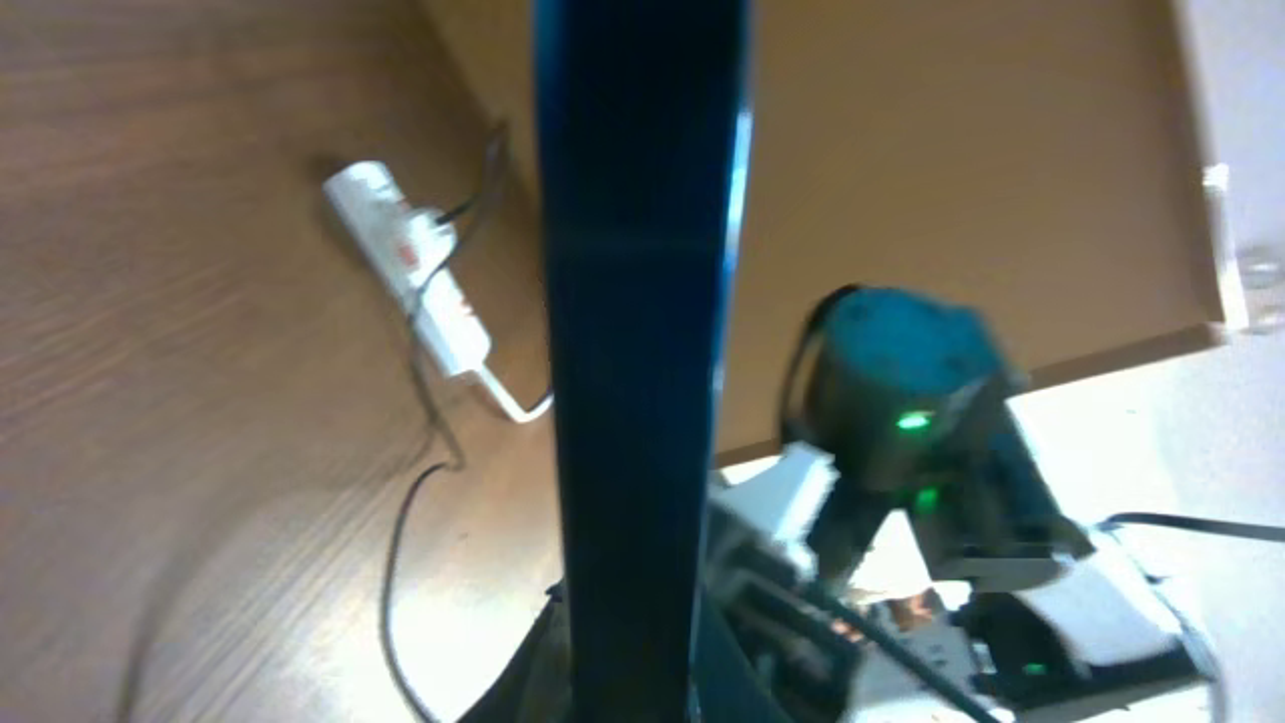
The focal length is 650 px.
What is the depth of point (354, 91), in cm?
64.2
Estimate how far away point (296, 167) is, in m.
0.53
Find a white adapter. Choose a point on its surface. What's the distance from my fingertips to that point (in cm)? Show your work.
Where the fingertips would meet: at (637, 594), depth ≈ 9.5 cm
White adapter: at (404, 239), depth ≈ 55.1 cm
Forward = object depth - fingertip depth = 55.1 - 9.5 = 45.6 cm
Right of the fingertips ≈ -20.2 cm
Down from the fingertips ≈ -13.8 cm
Distance = √(forward² + right² + down²) = √(45.6² + (-20.2)² + (-13.8)²) = 51.7 cm
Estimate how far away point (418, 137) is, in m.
0.72
